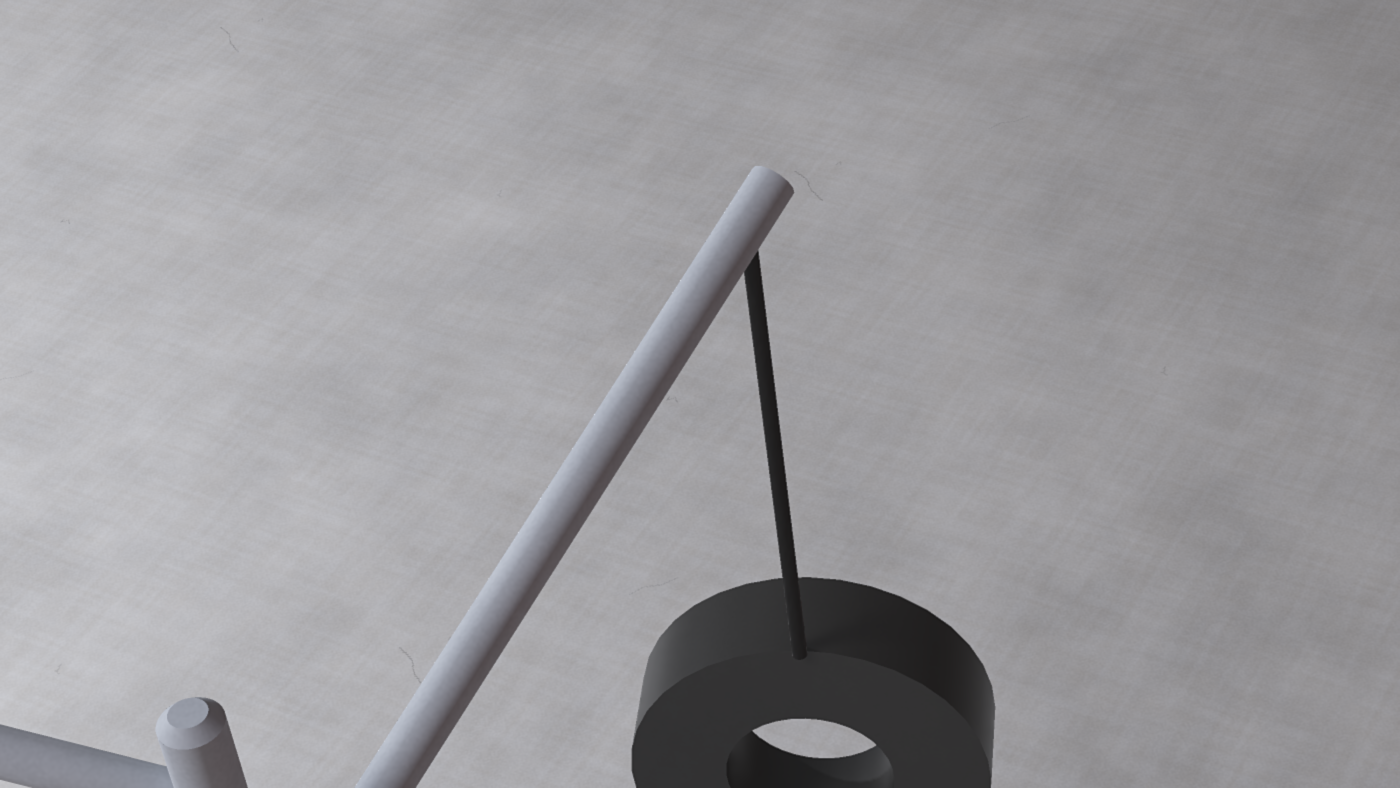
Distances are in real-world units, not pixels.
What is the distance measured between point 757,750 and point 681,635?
3.7 cm

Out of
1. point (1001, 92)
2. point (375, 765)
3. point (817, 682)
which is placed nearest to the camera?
point (375, 765)

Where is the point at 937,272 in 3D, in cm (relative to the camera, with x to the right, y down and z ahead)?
(7.8, -4.0, 101.6)

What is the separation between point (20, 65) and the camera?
1.169m

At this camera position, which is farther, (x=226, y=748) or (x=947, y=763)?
(x=947, y=763)

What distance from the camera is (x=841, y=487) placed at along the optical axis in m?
0.943

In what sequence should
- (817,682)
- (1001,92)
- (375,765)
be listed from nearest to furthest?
1. (375,765)
2. (817,682)
3. (1001,92)

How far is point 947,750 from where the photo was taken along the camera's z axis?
57.4cm

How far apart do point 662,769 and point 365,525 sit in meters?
0.381

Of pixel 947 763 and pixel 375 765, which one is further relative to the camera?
pixel 947 763

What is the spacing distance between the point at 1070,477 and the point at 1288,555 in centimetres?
7.2

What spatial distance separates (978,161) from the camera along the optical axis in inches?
41.71

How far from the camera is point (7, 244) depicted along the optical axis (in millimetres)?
1084

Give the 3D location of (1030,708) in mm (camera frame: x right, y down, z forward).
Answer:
(93, 88, 866)

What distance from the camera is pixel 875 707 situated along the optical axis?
0.568 metres

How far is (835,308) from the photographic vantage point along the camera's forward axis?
1008mm

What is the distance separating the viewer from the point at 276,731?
891mm

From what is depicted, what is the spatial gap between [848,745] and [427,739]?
0.410m

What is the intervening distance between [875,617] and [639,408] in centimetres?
10.4

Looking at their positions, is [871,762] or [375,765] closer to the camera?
[375,765]

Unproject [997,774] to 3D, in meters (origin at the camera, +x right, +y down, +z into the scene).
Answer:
(0.082, 0.105, 0.849)

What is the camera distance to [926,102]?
3.571ft

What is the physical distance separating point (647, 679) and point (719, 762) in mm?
21
